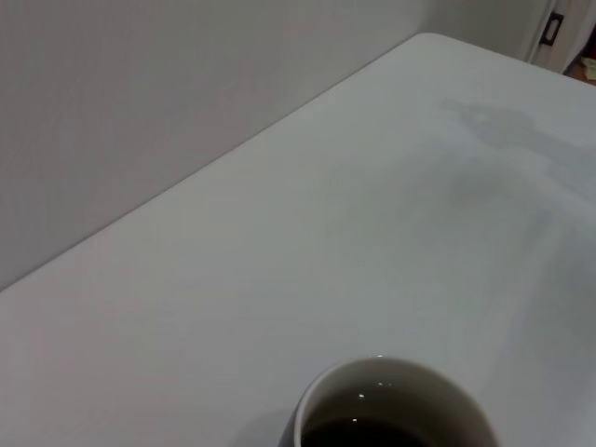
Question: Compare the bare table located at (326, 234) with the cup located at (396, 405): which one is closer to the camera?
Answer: The cup

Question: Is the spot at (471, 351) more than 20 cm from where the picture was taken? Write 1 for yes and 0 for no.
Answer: 1

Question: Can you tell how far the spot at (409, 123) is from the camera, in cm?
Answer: 58.5 cm

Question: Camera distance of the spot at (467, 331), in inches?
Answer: 15.1 in

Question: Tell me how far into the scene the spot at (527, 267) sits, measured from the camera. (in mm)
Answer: 436 mm

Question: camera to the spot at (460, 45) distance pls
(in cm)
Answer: 74.8 cm

